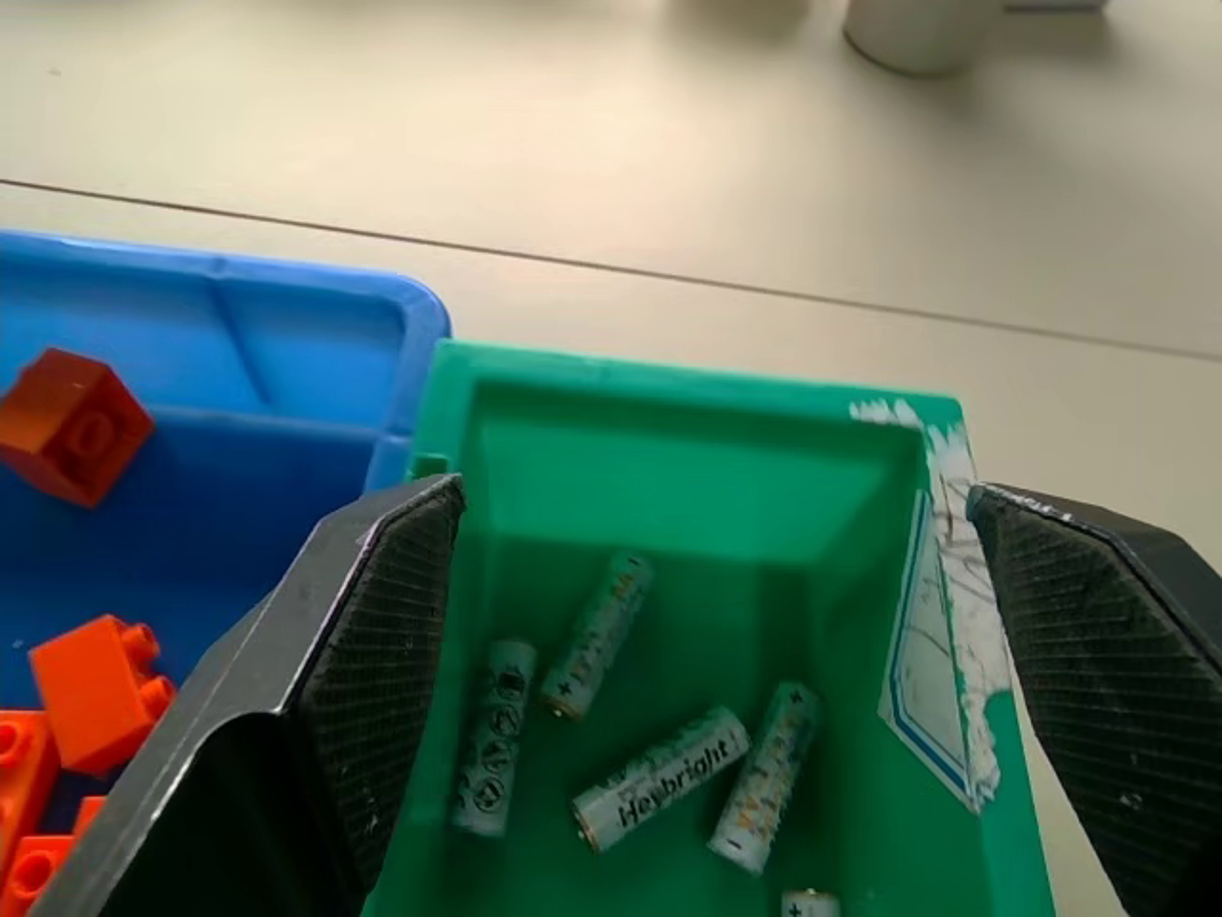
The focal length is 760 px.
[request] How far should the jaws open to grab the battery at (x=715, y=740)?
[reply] 1.3 cm
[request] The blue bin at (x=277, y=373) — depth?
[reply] 21.6 cm
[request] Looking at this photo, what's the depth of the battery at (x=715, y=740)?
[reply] 18.9 cm
